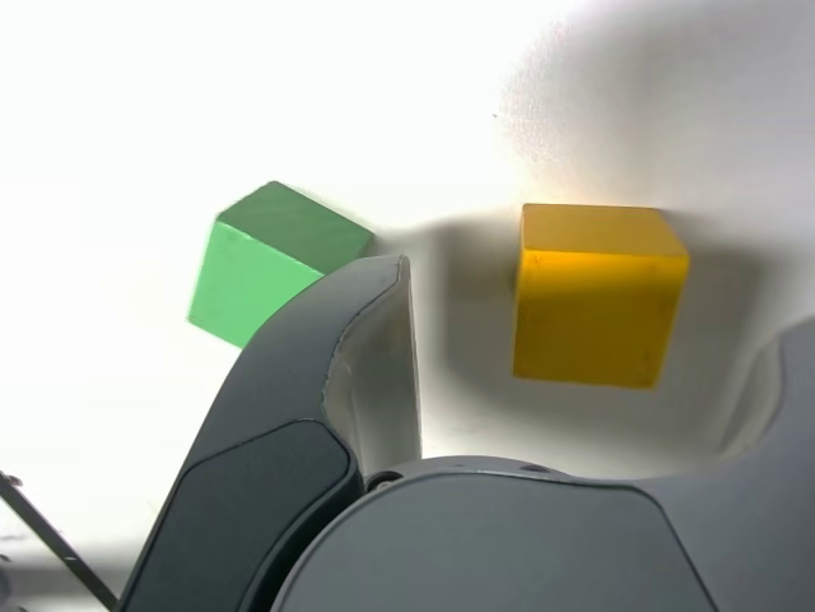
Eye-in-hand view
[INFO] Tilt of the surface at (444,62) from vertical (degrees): 90
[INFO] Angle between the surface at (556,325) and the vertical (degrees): 87
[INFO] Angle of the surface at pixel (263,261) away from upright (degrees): 86
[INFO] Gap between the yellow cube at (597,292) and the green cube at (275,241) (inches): 2.0
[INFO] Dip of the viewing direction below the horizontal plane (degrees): 59
